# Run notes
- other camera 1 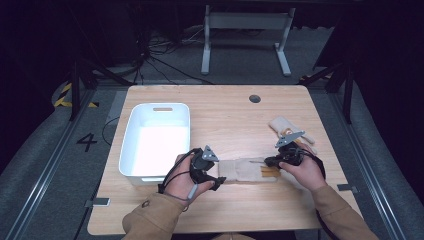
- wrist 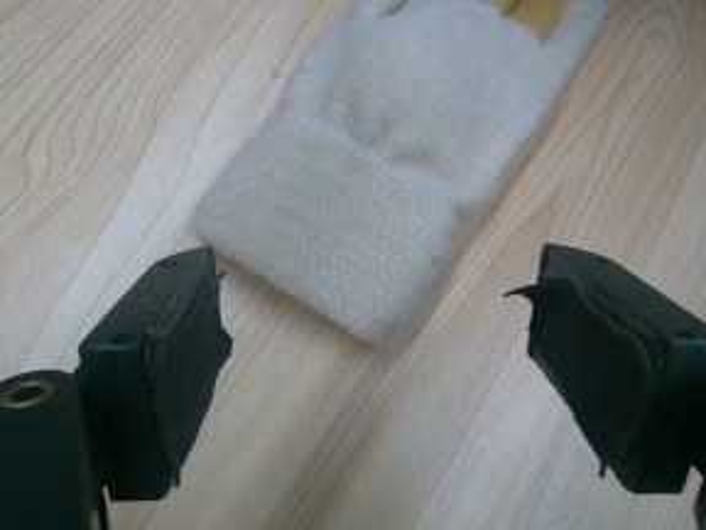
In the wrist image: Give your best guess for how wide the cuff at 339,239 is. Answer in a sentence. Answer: My estimate is 75 mm.
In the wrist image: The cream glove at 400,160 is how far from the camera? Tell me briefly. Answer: Close to 173 mm.
